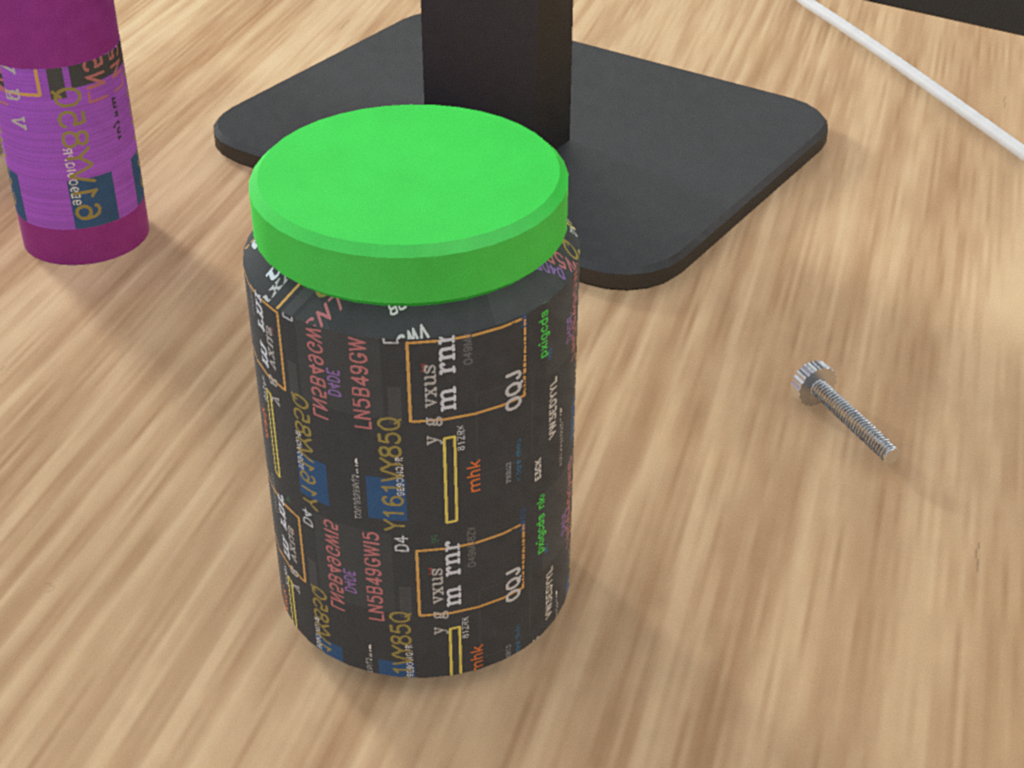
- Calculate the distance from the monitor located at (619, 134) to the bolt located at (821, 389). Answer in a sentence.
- A string stretched from the monitor located at (619, 134) to the bolt located at (821, 389) would measure 18.7 centimeters.
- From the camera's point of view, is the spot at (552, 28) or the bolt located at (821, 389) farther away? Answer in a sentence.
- Of the bolt located at (821, 389) and the spot at (552, 28), the more distant from the viewpoint is the spot at (552, 28).
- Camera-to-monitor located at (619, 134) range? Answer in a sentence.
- The depth at the monitor located at (619, 134) is 62.0 centimeters.
